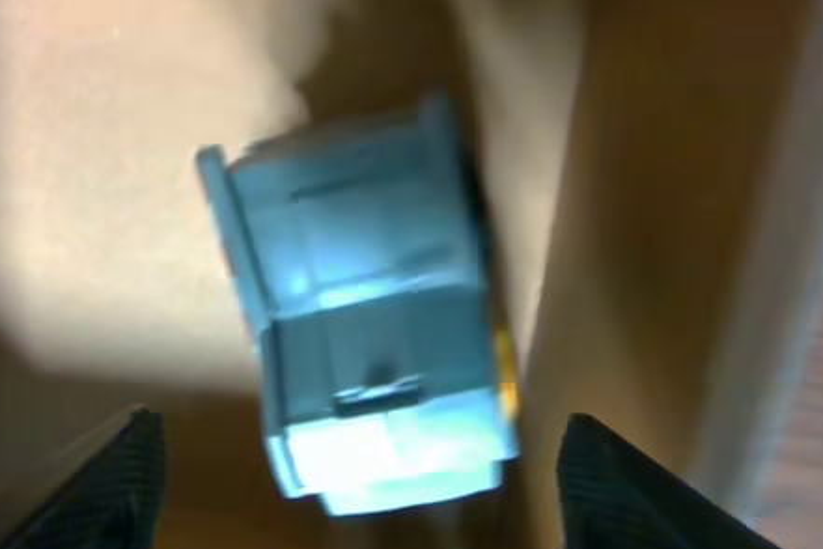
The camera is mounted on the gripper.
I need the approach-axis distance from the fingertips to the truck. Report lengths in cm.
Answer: ~3.0 cm
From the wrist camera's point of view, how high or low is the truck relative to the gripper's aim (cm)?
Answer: up by 0.9 cm
